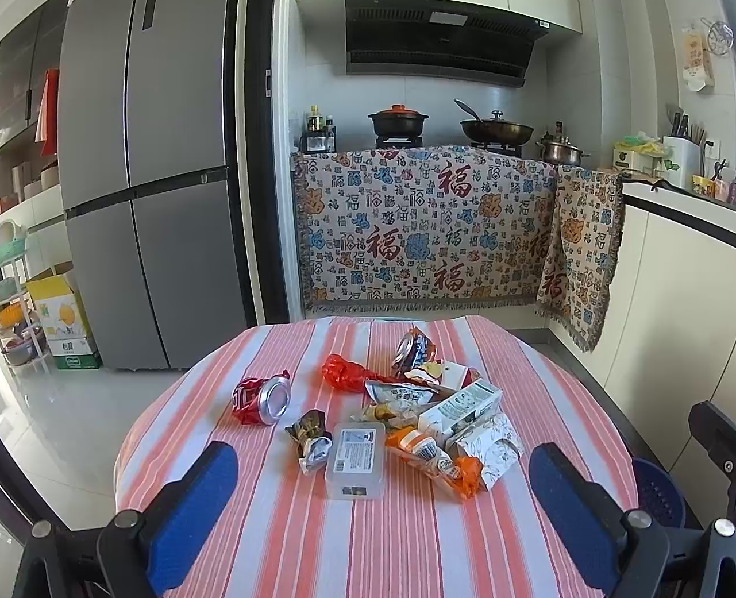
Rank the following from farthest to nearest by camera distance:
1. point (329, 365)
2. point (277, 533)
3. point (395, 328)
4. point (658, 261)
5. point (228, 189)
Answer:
point (228, 189), point (658, 261), point (395, 328), point (329, 365), point (277, 533)

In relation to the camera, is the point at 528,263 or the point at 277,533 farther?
the point at 528,263

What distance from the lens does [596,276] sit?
3.263 feet

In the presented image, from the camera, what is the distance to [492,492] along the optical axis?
1.028 feet

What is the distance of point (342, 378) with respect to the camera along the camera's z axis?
0.477 m

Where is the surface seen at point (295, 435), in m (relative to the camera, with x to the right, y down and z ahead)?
(-0.090, 0.163, 0.395)

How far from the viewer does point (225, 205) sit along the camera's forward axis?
1.109 metres

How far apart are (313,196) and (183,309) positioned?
65.9 cm

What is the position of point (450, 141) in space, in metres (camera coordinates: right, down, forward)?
(0.412, -0.822, 1.650)

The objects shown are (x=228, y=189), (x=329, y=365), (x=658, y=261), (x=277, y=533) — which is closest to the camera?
(x=277, y=533)

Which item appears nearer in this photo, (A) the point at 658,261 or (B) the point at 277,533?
(B) the point at 277,533

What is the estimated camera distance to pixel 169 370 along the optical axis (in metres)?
1.374

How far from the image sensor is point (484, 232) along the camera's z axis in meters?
1.213

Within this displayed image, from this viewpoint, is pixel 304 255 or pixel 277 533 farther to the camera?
pixel 304 255

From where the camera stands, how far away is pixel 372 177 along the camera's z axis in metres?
1.138

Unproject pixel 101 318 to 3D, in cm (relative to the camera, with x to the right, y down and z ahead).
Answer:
(-119.9, 4.9, 125.3)

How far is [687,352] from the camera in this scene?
61.7cm

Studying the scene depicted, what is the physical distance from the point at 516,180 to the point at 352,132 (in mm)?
867

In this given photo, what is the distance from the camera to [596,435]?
0.367 m

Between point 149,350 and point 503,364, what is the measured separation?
1409 millimetres

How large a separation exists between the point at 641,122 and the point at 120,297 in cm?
234.2

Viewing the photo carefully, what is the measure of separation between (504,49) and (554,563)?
74.17 inches

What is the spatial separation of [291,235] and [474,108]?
1.192 meters
